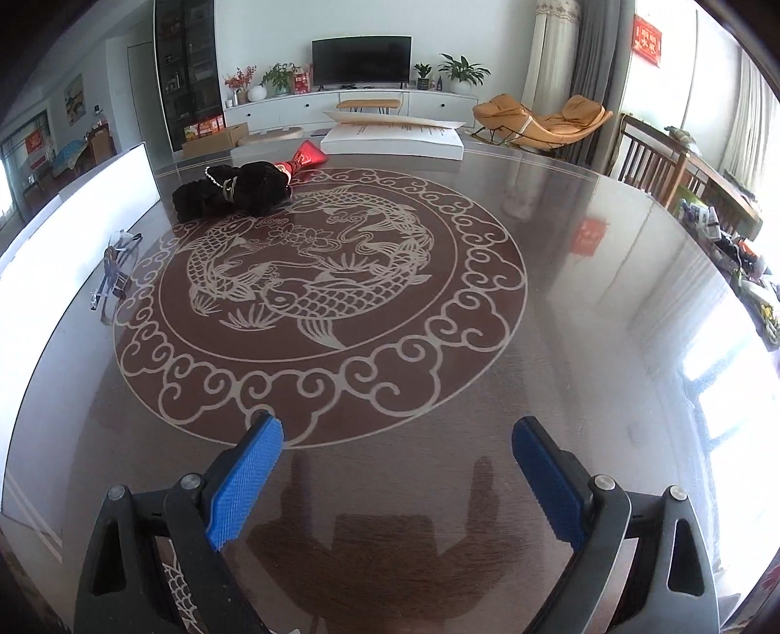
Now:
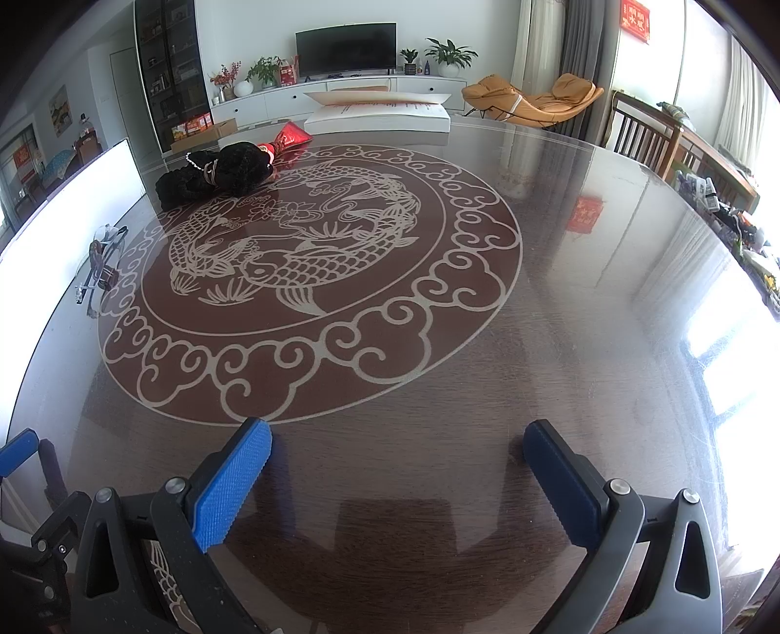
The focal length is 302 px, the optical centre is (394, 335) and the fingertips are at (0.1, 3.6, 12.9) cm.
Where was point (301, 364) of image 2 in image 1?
[322, 394]
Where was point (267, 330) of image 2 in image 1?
[289, 360]
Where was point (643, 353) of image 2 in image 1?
[639, 377]
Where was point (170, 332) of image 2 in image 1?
[192, 352]
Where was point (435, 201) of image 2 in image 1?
[447, 237]
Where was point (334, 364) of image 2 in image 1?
[353, 396]
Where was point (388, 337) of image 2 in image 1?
[402, 373]
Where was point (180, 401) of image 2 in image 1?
[204, 421]
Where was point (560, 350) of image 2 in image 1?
[556, 389]
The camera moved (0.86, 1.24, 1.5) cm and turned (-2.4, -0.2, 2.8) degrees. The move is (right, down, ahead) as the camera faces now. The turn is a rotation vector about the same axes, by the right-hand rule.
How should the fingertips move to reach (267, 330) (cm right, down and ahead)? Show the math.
In image 1: (289, 360)
Lens distortion: too large to triangulate
Estimated depth ≈ 14.6 cm
Right of the camera ≈ -6.6 cm
Down from the camera ≈ -0.2 cm
Offset = (right, down, depth) - fingertips = (-6.6, -0.2, 14.6) - (0.1, 3.6, 12.9) = (-6.7, -3.8, 1.7) cm
Between the fingers? no
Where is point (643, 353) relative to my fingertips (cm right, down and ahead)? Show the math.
In image 1: (639, 377)
Lens distortion: too large to triangulate
Estimated depth ≈ 13.6 cm
Right of the camera ≈ 15.0 cm
Down from the camera ≈ 1.1 cm
Offset = (right, down, depth) - fingertips = (15.0, 1.1, 13.6) - (0.1, 3.6, 12.9) = (14.9, -2.5, 0.7) cm
Between the fingers? no
